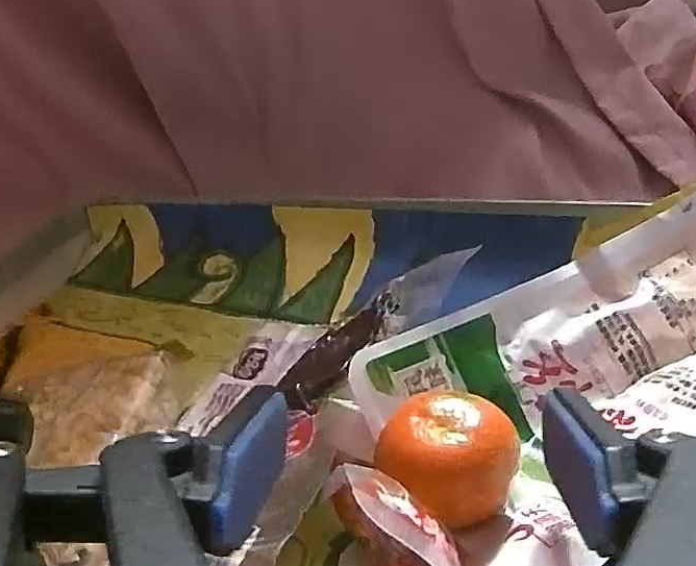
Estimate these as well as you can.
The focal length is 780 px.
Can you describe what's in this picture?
A gripper with two dark fingers reaches toward an orange citrus fruit lying among packaged items with printed wrappers, on a colorful painted surface with pink fabric behind.
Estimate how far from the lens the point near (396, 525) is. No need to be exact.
161 millimeters
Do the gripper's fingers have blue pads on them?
Yes, both fingers have blue pads on their inner sides.
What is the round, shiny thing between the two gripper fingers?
It is an orange citrus fruit, like a mandarin.
